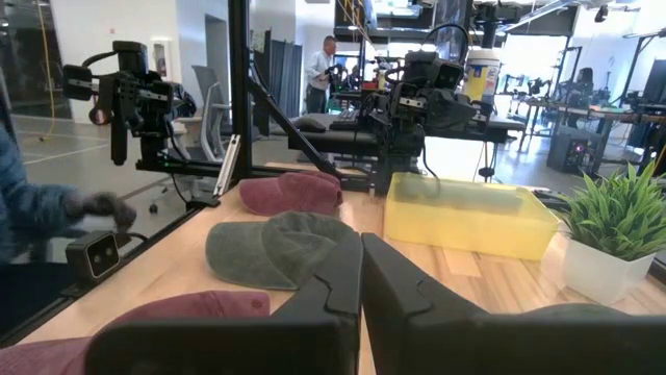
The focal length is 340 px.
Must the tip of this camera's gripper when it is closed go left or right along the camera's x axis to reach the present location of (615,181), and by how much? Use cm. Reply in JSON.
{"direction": "right", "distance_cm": 32.8}

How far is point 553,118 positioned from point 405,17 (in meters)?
2.231

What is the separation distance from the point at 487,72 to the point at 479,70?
2.7cm

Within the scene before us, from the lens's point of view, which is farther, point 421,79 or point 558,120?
point 558,120

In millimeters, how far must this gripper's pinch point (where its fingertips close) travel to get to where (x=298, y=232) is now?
347

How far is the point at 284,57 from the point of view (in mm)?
5227

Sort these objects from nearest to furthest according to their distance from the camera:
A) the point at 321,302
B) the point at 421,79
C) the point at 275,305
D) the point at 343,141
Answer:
1. the point at 321,302
2. the point at 275,305
3. the point at 421,79
4. the point at 343,141

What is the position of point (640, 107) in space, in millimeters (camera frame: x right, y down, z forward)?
(3319, -876, 3579)

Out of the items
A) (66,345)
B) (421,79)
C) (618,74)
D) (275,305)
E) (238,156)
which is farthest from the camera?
(618,74)

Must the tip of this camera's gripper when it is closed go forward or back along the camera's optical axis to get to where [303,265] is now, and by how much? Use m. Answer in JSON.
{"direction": "forward", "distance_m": 0.297}

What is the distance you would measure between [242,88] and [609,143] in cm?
467.4

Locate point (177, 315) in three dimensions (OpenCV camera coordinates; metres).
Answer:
(-0.125, 0.102, 0.274)

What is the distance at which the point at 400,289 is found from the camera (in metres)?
0.069

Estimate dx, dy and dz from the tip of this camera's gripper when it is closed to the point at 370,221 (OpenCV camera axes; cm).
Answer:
(6.2, 3.8, 50.1)

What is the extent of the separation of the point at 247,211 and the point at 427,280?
580 millimetres

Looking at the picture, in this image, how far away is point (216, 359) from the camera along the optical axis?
0.036 m

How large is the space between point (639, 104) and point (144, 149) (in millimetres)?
4823

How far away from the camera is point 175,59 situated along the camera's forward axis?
3985mm

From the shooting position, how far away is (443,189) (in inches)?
25.84

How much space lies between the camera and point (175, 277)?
0.415 m

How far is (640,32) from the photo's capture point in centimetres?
375.3

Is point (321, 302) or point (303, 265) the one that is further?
point (303, 265)

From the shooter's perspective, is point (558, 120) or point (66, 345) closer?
point (66, 345)

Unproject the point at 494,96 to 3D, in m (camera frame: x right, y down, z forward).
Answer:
(0.553, -0.314, 1.130)

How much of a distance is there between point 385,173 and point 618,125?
4.512m

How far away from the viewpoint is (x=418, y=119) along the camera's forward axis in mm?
602

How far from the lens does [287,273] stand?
1.340ft
